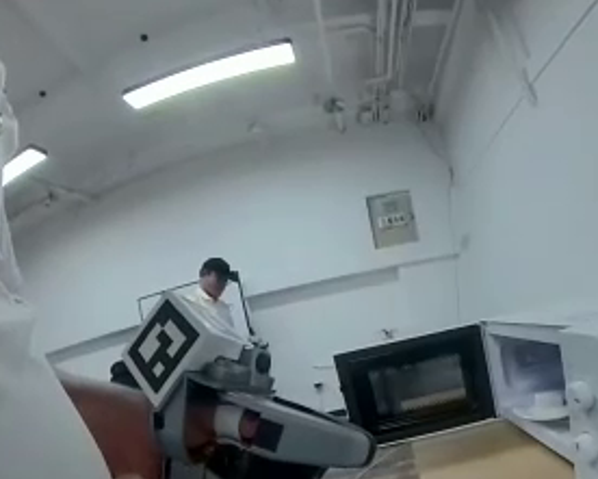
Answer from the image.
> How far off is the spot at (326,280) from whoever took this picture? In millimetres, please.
3333 millimetres
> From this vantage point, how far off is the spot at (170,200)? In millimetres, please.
3838 millimetres
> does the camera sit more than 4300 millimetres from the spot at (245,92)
no
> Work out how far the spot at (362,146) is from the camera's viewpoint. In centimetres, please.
353.5 centimetres
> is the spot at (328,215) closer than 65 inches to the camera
no
